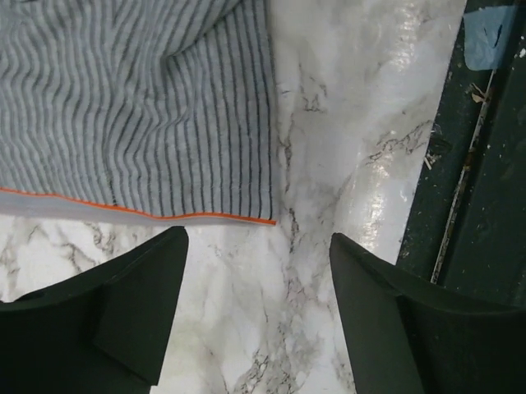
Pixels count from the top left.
Q: Along the line the hand is pointing, how far ahead of the fingertips does the striped underwear lie?
(1) 22.0 cm
(2) 9.4 cm
(3) 14.4 cm
(4) 33.5 cm
A: (2) 9.4 cm
Q: Sideways move to line up with the orange-trimmed hem, please.
(1) right by 8.9 cm
(2) left by 8.9 cm
A: (2) left by 8.9 cm
Q: Distance from the jaw tips to the orange-trimmed hem along the approach axis?
(1) 5.4 cm
(2) 3.6 cm
A: (1) 5.4 cm
Q: Give the lateral move that would center the gripper on the striped underwear.
(1) right by 7.3 cm
(2) left by 7.3 cm
A: (2) left by 7.3 cm
